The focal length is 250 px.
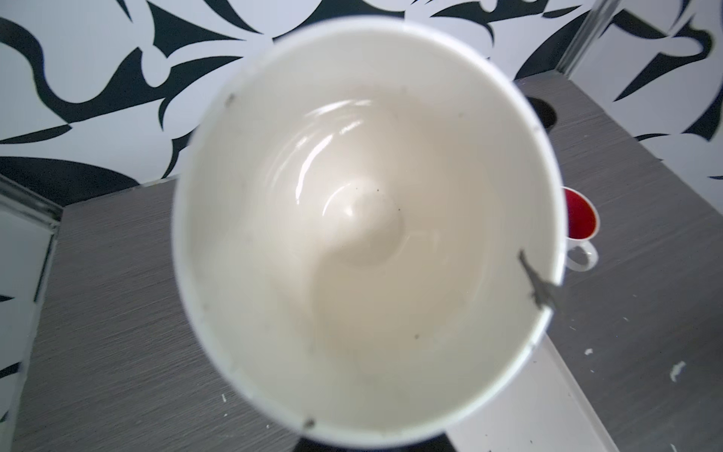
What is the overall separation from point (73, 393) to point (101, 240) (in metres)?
0.212

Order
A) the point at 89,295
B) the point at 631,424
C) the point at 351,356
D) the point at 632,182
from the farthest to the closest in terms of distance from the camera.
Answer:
the point at 632,182 > the point at 89,295 > the point at 631,424 > the point at 351,356

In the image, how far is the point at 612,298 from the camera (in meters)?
0.385

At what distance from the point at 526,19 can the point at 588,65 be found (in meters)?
0.243

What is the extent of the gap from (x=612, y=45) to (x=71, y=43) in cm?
99.1

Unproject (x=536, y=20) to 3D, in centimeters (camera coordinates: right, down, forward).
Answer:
(35.8, -39.7, 54.8)

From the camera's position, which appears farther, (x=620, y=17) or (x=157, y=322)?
(x=620, y=17)

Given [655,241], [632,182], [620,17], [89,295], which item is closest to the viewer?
[89,295]

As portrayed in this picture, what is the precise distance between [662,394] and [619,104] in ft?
1.904

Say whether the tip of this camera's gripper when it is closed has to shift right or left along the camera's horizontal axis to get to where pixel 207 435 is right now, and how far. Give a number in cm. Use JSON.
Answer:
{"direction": "left", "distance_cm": 19.9}

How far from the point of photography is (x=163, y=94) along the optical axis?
0.405m

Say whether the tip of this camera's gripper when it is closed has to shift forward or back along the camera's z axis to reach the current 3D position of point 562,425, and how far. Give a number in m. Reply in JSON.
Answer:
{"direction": "forward", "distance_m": 0.217}

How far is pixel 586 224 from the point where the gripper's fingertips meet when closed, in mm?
415

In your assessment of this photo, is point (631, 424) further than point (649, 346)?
No

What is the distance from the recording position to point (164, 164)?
49.4 cm

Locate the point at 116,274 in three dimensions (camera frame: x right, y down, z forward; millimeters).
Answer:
(-402, 86, 398)

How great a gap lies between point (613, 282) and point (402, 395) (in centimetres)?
50.2

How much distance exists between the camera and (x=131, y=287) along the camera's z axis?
1.278ft

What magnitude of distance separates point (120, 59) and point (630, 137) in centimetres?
92.7

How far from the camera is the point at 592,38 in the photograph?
0.605 metres

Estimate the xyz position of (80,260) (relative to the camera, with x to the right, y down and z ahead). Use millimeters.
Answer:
(-470, 67, 408)

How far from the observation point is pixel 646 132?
57.0 cm

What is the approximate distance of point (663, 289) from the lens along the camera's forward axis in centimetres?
39.1

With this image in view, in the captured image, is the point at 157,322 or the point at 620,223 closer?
the point at 157,322

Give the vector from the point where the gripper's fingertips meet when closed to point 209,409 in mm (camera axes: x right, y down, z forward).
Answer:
(-204, 177, 225)

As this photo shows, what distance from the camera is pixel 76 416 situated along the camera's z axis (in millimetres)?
316

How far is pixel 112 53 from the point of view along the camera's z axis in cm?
34.6
